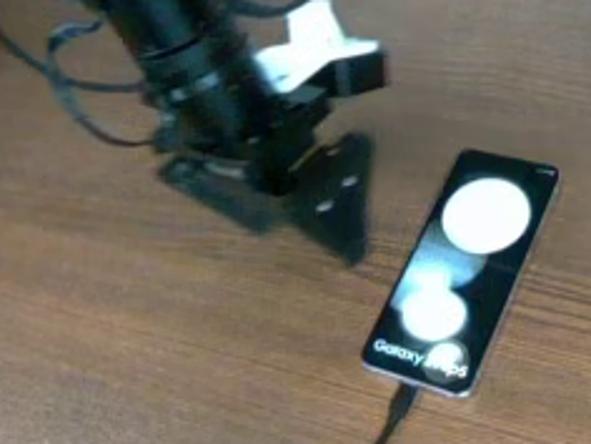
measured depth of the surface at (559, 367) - 43.6 cm.
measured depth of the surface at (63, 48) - 76.4 cm.
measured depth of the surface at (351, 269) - 52.3 cm.
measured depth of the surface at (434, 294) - 48.6 cm.
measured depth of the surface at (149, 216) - 61.0 cm.
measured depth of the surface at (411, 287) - 49.4 cm.
